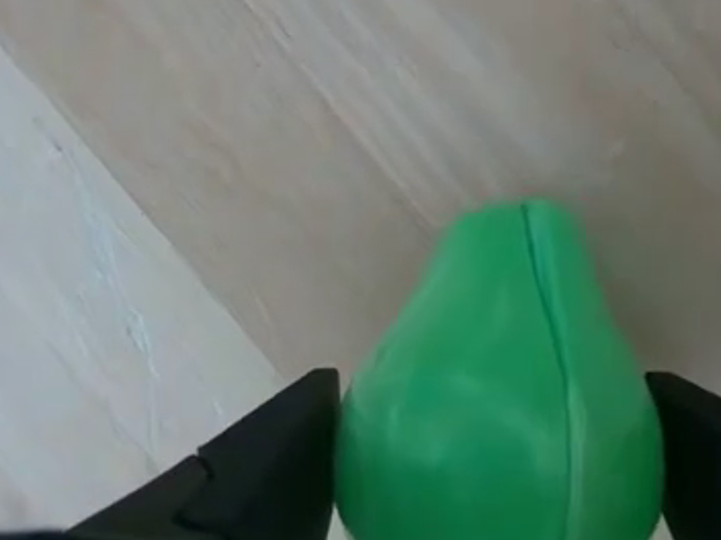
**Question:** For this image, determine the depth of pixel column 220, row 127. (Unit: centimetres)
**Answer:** 13.0 cm.

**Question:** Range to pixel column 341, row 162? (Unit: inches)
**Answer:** 4.8 in.

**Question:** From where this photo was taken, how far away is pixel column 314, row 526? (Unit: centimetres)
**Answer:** 8.5 cm.

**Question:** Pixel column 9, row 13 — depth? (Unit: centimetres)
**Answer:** 14.3 cm.

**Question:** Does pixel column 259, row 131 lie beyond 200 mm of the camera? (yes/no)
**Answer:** No.

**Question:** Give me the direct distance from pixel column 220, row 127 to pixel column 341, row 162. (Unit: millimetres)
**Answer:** 25 mm.

